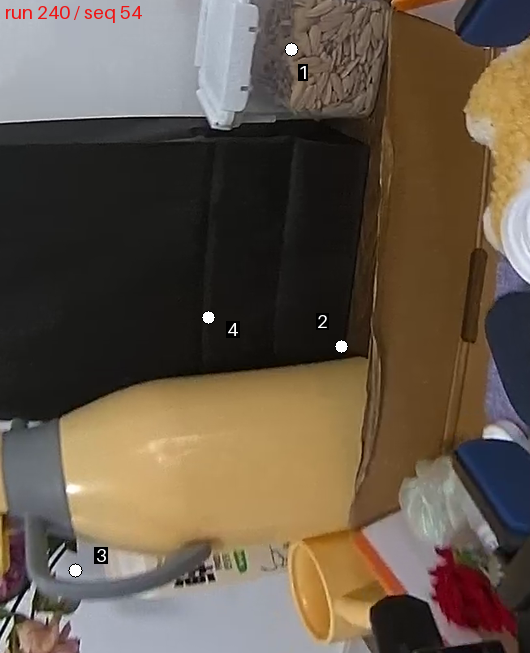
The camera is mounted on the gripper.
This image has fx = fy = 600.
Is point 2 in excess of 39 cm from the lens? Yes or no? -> yes
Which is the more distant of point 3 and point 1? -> point 3
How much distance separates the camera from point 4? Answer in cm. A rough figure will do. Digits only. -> 50
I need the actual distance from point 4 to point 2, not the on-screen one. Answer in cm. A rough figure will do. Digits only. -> 13
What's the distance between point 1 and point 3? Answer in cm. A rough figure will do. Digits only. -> 69
